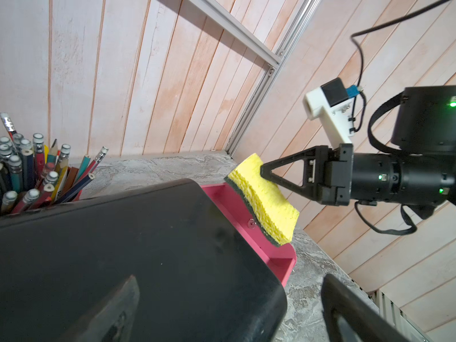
the yellow sponge located at 268,204 left/right of gripper ... Right.
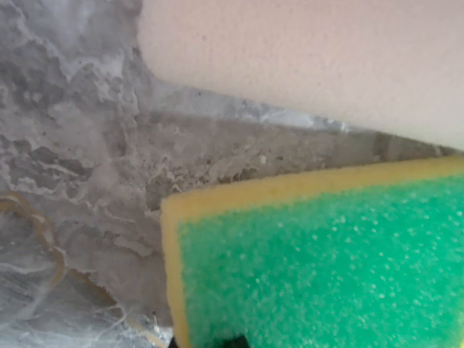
the rectangular green sponge located at 334,282 left/right of gripper ... Right.
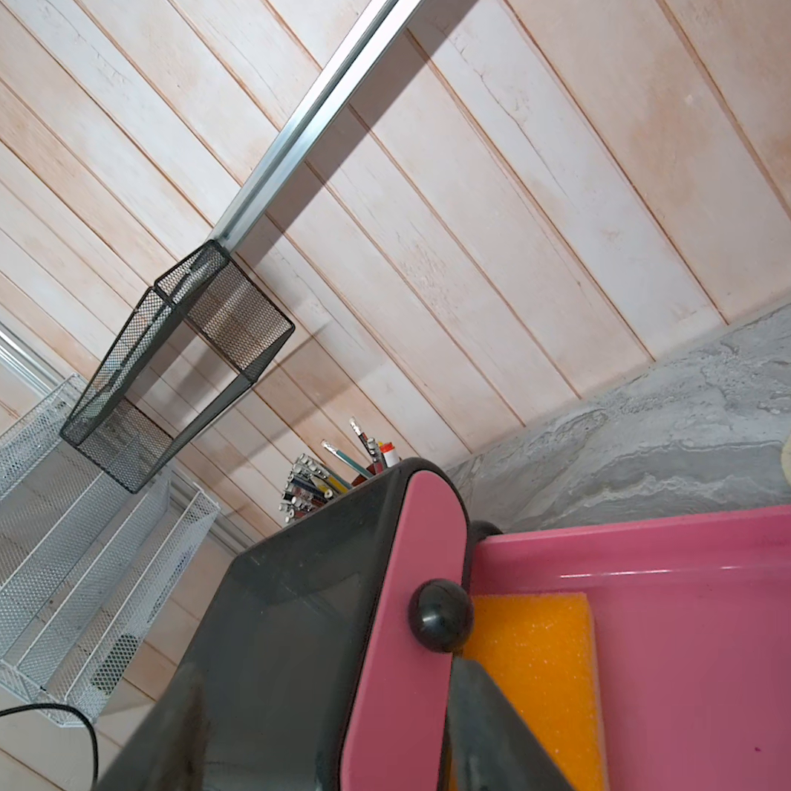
the orange sponge located at 535,663 left/right of gripper ... Right.
